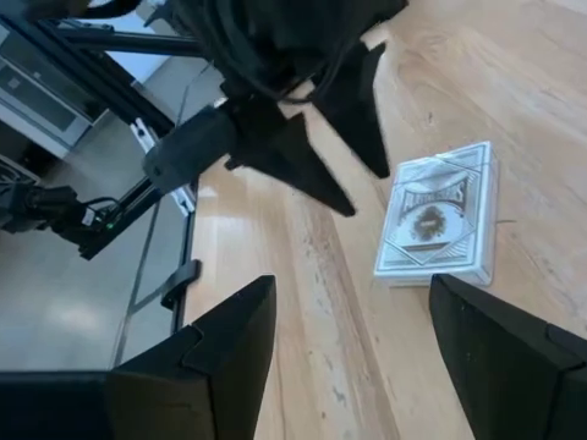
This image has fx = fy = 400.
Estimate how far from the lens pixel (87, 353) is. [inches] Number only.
96
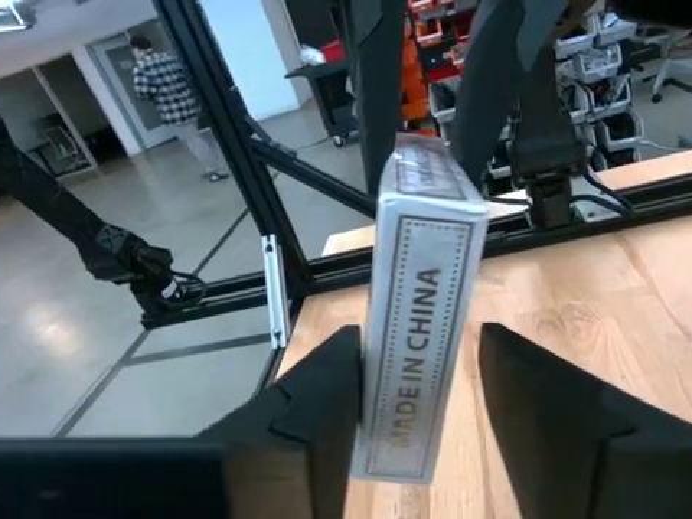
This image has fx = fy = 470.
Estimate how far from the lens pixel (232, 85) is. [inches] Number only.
22
